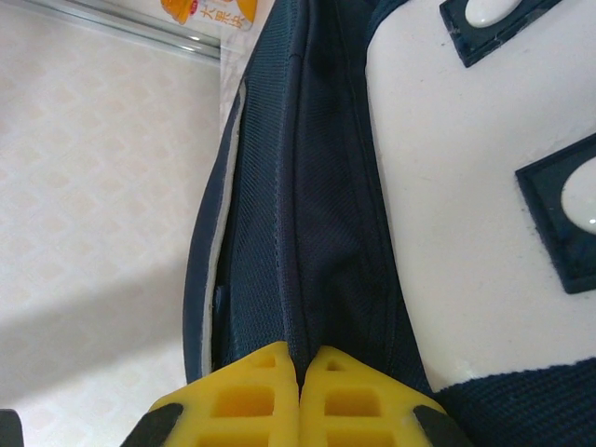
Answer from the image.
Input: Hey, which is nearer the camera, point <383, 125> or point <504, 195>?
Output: point <504, 195>
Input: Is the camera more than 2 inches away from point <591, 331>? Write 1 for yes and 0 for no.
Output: 1
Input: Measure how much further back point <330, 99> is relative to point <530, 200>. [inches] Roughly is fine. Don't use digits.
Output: two inches
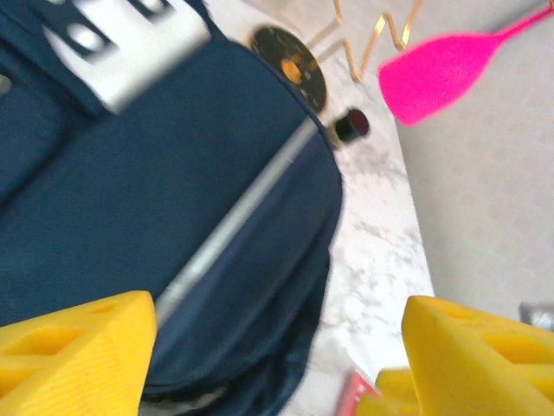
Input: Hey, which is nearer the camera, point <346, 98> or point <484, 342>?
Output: point <484, 342>
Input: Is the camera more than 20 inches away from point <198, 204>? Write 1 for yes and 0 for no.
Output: 0
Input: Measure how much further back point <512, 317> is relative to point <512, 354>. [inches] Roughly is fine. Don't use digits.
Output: nineteen inches
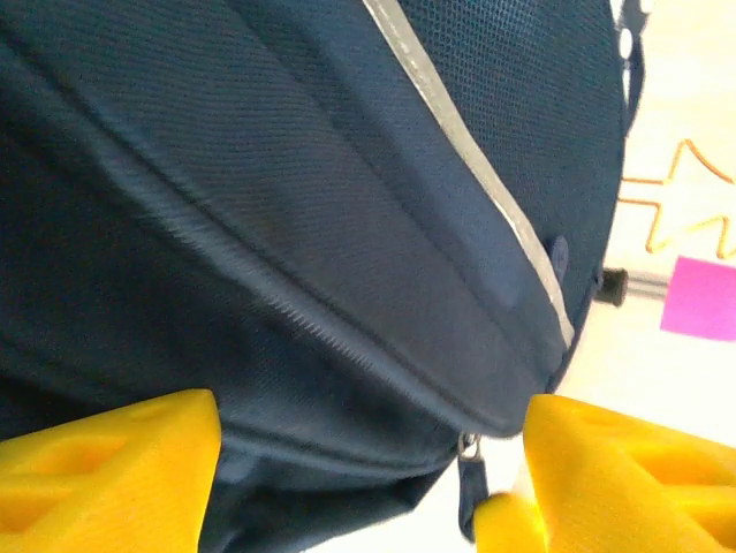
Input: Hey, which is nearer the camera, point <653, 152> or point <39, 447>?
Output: point <39, 447>
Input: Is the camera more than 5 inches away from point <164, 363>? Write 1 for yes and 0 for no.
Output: 0
